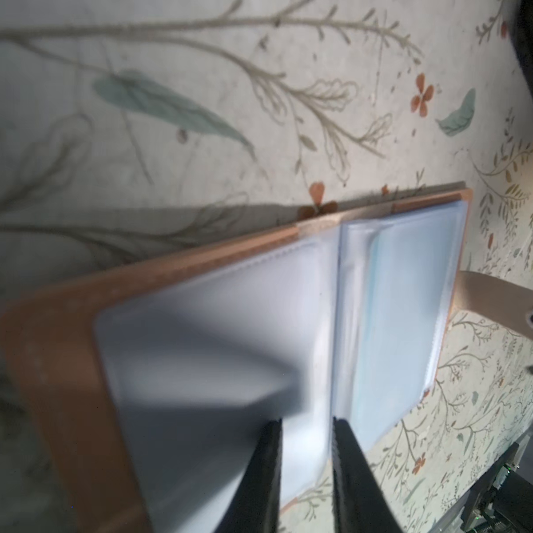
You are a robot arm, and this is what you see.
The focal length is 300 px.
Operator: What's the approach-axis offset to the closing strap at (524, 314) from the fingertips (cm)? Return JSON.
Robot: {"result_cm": 5.1}
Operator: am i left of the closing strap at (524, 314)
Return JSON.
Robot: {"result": true}
